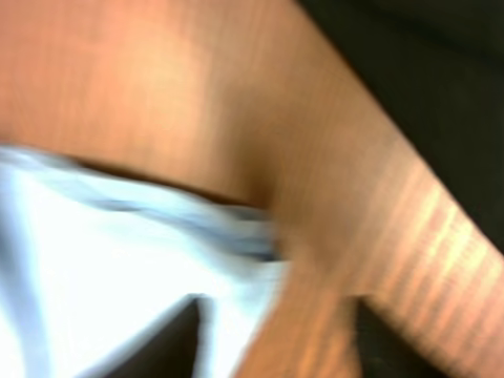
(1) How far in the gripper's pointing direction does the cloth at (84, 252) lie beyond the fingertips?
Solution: 55mm.
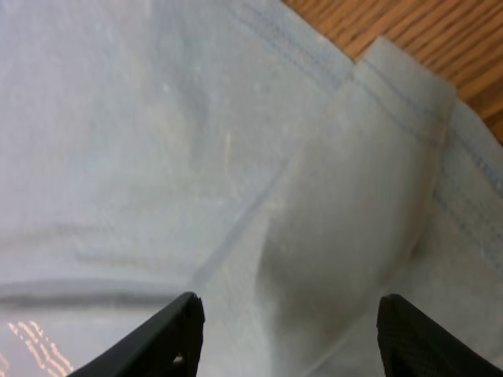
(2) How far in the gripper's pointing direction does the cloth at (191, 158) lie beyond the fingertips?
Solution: 75mm.
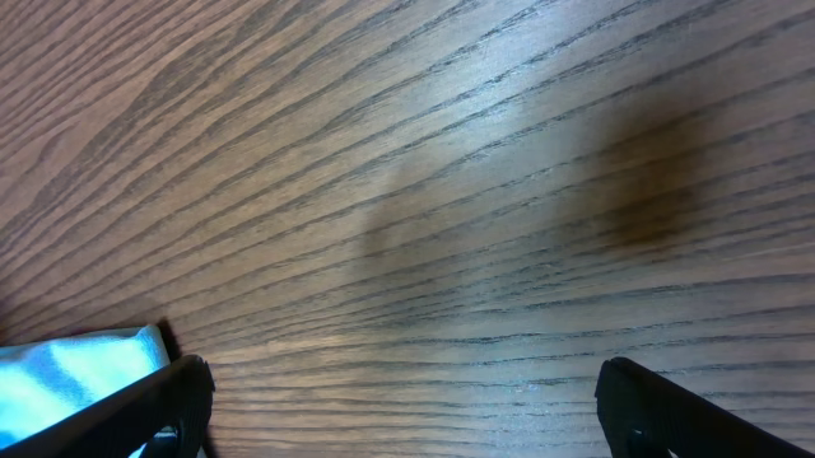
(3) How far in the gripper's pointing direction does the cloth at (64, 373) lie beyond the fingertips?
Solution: 88mm.
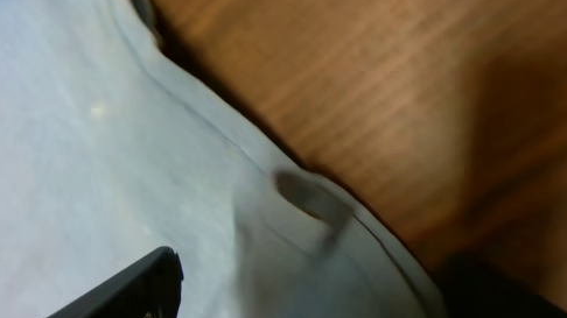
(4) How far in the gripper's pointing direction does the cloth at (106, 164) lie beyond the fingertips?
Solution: 52mm.
